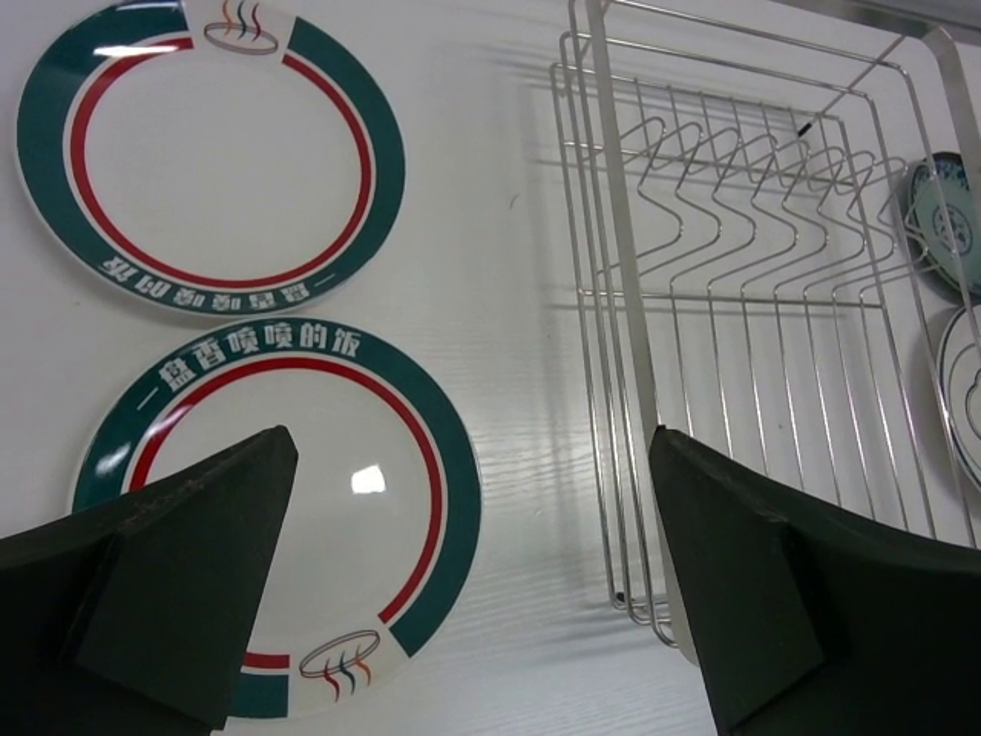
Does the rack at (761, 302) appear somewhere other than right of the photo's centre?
no
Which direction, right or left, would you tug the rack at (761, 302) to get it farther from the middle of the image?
right
